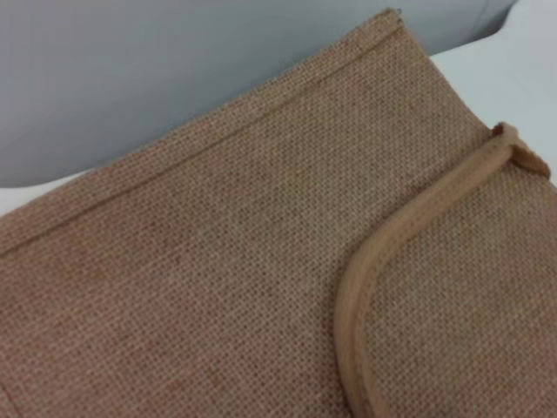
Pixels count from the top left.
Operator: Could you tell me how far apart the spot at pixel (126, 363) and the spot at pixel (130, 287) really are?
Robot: 0.027 m
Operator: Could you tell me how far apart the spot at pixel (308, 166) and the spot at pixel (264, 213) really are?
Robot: 0.030 m
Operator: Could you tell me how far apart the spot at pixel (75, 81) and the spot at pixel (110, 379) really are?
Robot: 0.133 m
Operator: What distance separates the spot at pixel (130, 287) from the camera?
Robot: 0.194 m
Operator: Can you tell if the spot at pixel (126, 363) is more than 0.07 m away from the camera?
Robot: Yes
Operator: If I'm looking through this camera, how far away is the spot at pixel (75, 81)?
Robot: 0.238 m
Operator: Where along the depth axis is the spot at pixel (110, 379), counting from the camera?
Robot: 0.178 m
